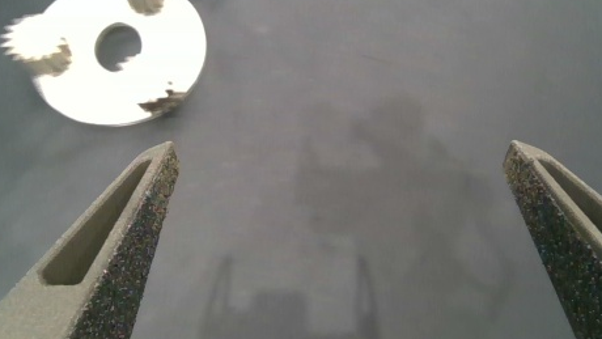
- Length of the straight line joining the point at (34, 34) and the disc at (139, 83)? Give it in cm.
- 9.0 centimeters
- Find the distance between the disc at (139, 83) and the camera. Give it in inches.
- 13.8 inches
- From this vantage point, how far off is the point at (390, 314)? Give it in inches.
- 12.7 inches
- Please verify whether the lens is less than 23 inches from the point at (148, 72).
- Yes
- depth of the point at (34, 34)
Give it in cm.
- 34.1 centimeters
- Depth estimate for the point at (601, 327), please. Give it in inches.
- 3.2 inches
